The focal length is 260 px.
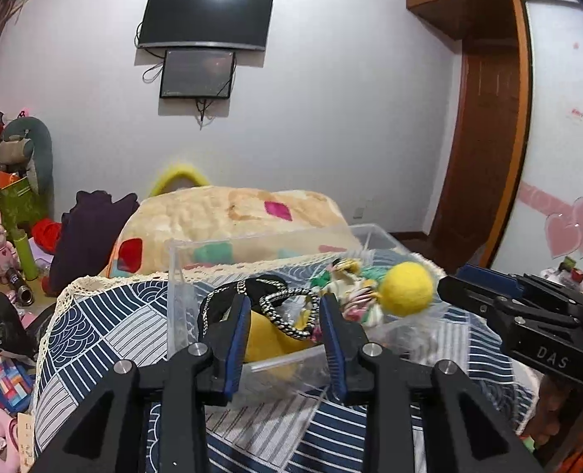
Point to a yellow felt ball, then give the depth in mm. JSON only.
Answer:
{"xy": [408, 288], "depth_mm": 187}

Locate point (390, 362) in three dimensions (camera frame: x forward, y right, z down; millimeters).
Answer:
(72, 33, 41)

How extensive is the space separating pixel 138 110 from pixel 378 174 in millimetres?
1696

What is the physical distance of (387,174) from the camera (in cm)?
187.0

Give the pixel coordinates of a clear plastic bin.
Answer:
[177,284]

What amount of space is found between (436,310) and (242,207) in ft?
2.077

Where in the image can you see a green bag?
(7, 200)

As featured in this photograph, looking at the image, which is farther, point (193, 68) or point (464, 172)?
point (464, 172)

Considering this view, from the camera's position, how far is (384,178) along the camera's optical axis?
188.2 cm

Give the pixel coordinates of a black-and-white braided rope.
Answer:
(286, 325)

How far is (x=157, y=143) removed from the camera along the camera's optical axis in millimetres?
1251

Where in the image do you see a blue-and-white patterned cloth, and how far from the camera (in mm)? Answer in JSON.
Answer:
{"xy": [269, 446], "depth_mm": 144}

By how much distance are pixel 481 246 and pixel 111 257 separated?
223.7 centimetres

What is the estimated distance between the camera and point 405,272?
7.73 inches

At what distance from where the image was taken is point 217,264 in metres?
0.278

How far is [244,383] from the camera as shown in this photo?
142mm

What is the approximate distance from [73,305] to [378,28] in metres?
2.107

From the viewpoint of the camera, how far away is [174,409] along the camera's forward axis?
5.2 cm

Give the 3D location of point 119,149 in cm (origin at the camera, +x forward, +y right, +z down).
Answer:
(117.3, -99.1, -50.4)

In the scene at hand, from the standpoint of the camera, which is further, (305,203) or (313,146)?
(313,146)

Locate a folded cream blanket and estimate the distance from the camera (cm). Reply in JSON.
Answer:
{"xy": [236, 214], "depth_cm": 71.0}

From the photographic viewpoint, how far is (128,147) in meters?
1.190
